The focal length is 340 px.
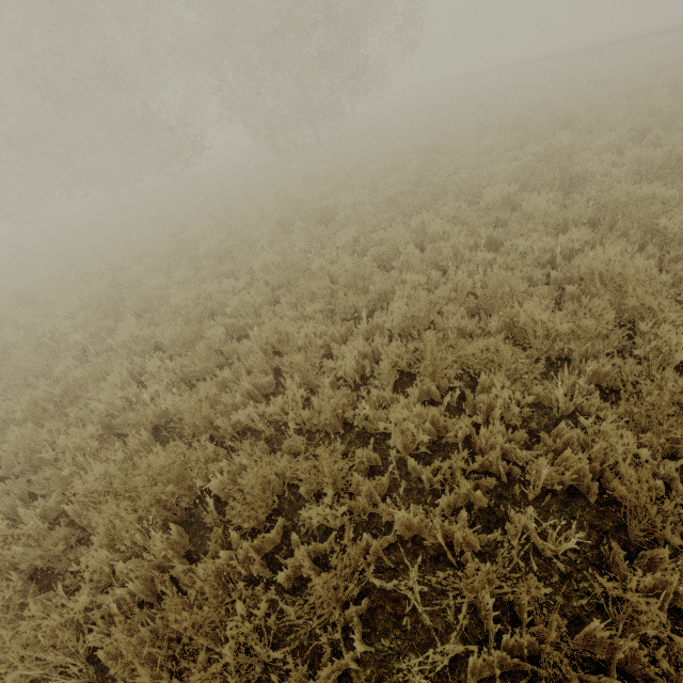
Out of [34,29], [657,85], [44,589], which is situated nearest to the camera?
[44,589]

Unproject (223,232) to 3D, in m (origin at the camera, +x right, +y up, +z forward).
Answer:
(-3.59, 3.33, 10.39)

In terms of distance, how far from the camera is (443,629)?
242 centimetres

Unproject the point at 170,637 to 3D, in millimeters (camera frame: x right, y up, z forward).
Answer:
(-1356, -2344, 2703)

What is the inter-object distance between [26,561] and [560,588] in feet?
16.1

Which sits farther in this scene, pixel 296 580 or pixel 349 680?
pixel 296 580

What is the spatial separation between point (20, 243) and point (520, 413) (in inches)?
964

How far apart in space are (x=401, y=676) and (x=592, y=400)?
281 centimetres

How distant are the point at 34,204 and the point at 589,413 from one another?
1122 inches

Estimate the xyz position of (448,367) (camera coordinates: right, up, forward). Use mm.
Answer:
(1207, -294, 3842)

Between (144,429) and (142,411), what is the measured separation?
0.92 feet

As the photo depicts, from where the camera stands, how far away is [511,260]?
5.62m

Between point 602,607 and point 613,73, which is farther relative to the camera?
point 613,73

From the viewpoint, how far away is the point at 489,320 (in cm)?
457

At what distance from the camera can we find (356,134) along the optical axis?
2052cm

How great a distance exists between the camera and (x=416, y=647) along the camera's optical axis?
238 cm

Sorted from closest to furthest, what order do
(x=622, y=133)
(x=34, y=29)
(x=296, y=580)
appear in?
1. (x=296, y=580)
2. (x=622, y=133)
3. (x=34, y=29)

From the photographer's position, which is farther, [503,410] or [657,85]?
[657,85]

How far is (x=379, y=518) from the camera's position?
10.3 feet

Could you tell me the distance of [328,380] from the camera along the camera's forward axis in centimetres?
427

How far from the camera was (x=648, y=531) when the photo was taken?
8.16 ft

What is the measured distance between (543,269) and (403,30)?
2599cm

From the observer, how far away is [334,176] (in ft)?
43.7
